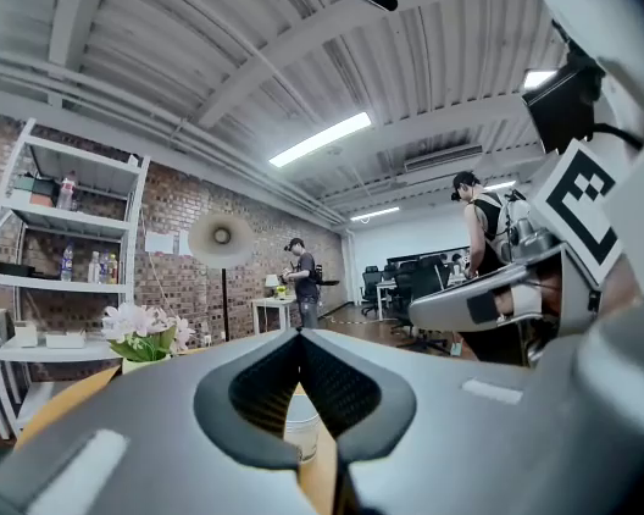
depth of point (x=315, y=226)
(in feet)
15 feet.

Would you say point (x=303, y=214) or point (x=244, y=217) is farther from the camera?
Point (x=303, y=214).

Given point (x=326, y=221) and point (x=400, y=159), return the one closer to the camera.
Point (x=400, y=159).

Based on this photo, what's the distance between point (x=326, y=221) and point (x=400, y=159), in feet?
8 feet.

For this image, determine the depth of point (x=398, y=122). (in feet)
7 feet.

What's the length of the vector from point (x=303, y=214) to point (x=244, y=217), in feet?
6 feet.

